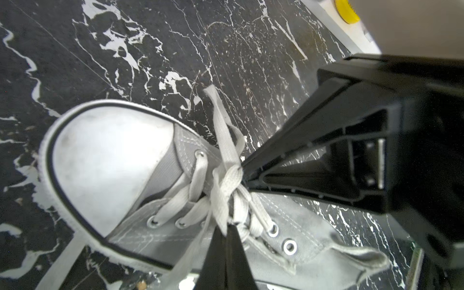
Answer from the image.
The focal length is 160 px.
> Turn the photo upside down with a half-turn. Is the knot at pixel (x=231, y=185) then to the right or left of the rubber toe cap at pixel (x=107, y=161)?
left
> If you reflected this image in a mirror held along its bottom edge, would the reflection show the knot at pixel (x=231, y=185) to the left or right of the rubber toe cap at pixel (x=107, y=161)?
right
